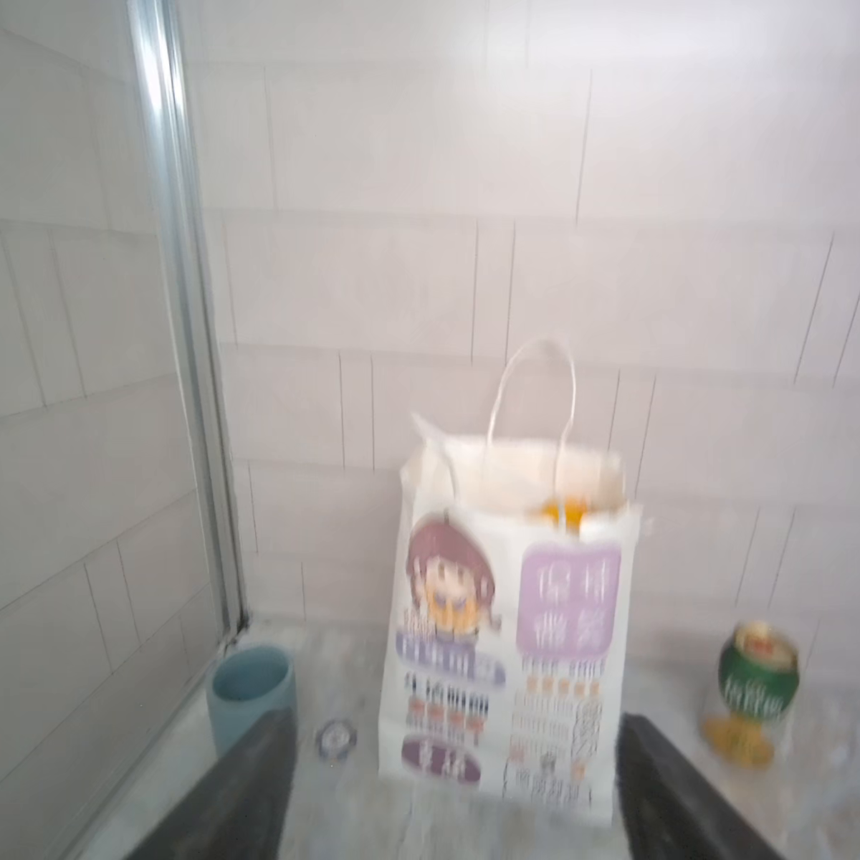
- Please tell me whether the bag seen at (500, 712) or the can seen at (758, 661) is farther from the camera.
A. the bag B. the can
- B. the can
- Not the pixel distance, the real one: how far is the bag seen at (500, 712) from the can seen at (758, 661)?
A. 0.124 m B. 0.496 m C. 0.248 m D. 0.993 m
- C. 0.248 m
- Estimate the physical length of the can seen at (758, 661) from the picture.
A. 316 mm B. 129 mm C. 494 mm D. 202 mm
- B. 129 mm
